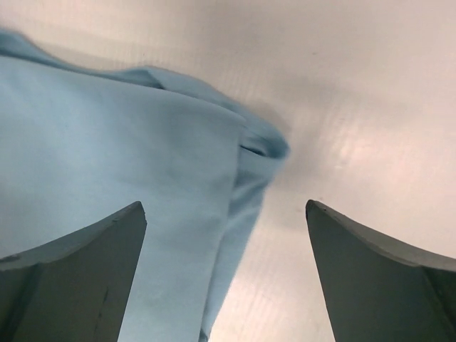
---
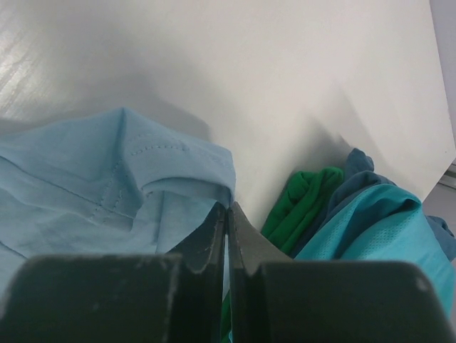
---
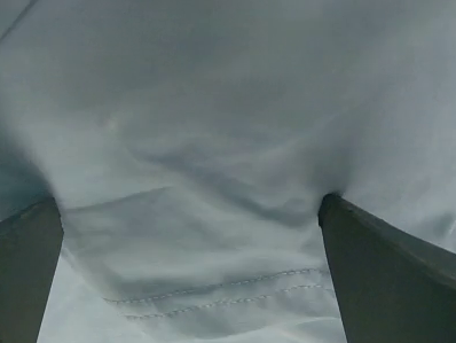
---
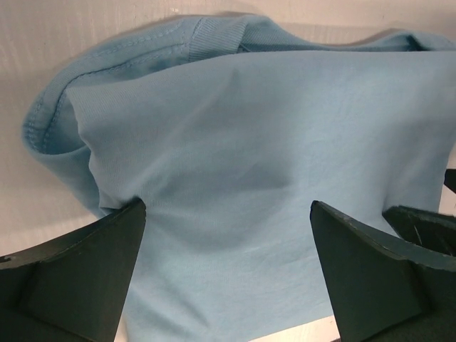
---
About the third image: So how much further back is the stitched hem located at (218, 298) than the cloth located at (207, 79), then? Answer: around 0.061 m
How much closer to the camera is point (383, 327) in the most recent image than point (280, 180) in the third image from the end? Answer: 0.133 m
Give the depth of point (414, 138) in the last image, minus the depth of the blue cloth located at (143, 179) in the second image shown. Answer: 0.051 m
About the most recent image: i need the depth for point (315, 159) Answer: around 0.161 m
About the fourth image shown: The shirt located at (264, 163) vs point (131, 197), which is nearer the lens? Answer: point (131, 197)
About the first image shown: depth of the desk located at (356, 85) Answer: around 0.166 m
